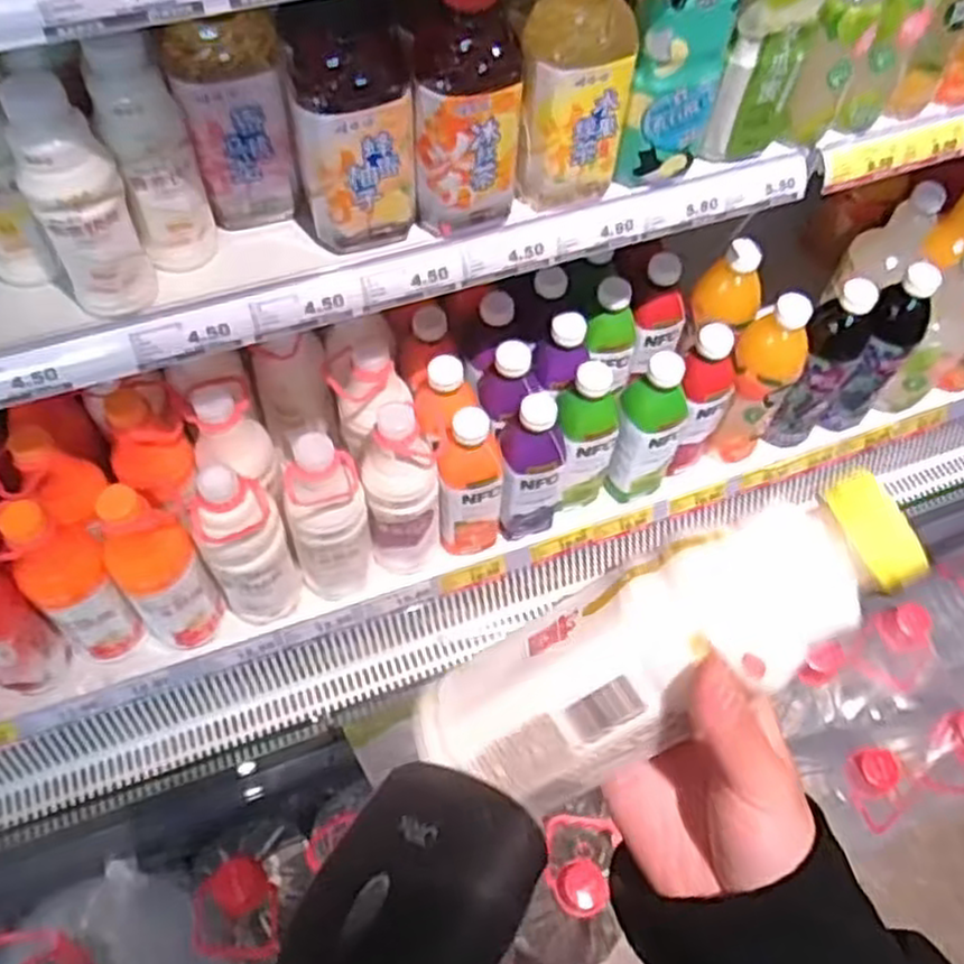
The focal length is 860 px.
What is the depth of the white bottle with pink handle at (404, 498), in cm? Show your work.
Edges: (386, 404), (416, 570)
Physical size: about 20.0 cm
Size in the image = sqrt((416 - 386)^2 + (570 - 404)^2) = 169 px
Distance from the camera = focal length * physical size / size in the image = 860 * 20.0 / 169 = 101.8 cm
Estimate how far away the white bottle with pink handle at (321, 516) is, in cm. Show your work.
Edges: (309, 432), (344, 598)
Physical size: about 19.7 cm
Size in the image = sqrt((344 - 309)^2 + (598 - 432)^2) = 170 px
Distance from the camera = focal length * physical size / size in the image = 860 * 19.7 / 170 = 99.7 cm
